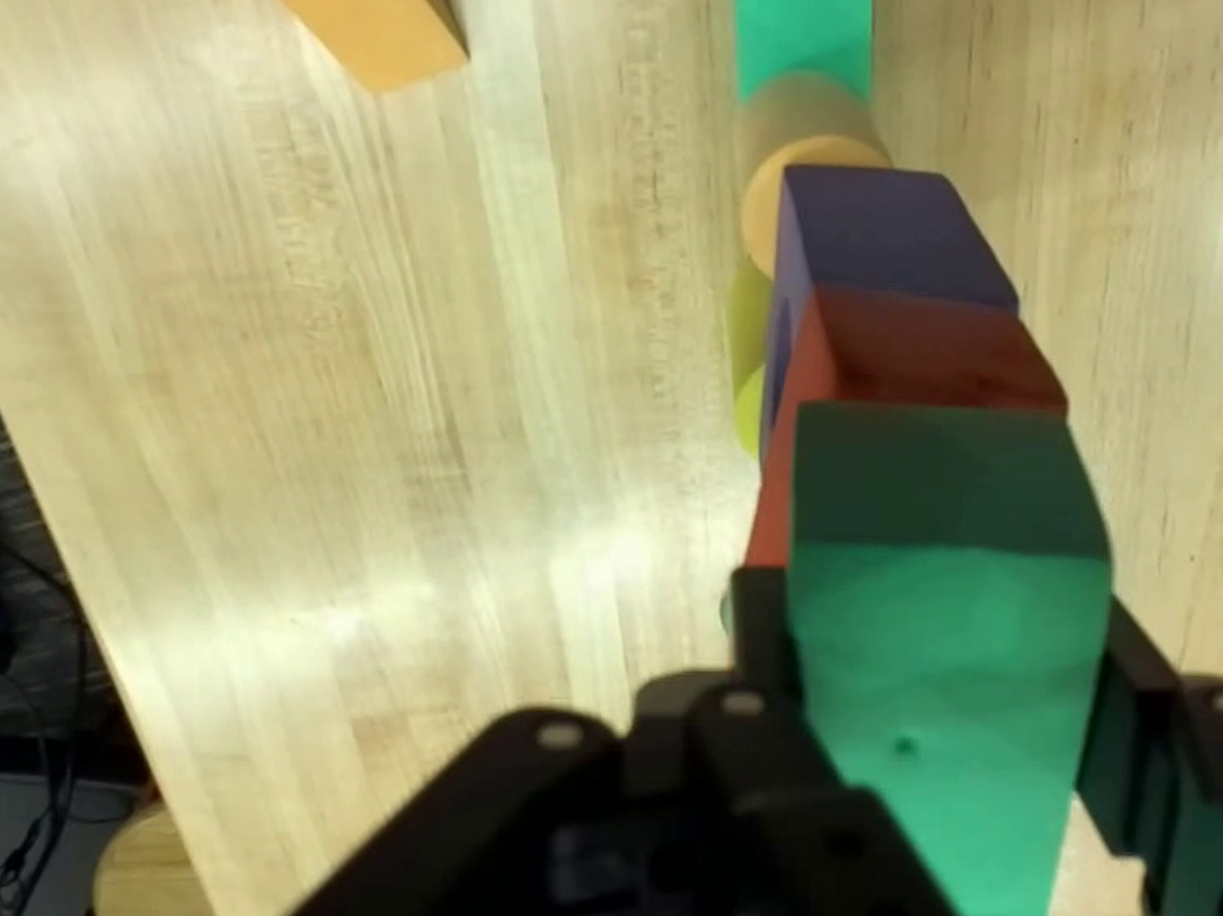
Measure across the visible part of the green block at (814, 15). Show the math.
True size: about 3.7 cm
Edge pixels: (736, 15), (871, 15)
Size in the image = 871 - 736 = 135 px
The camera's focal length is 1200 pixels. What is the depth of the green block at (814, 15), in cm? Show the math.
Distance = focal length * true size / size in the image = 1200 * 3.7 / 135 = 32.9 cm
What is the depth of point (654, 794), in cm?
11.7
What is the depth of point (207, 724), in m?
0.555
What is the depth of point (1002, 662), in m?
0.147
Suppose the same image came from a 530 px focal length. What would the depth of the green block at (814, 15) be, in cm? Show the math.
Distance = focal length * true size / size in the image = 530 * 3.7 / 135 = 14.5 cm
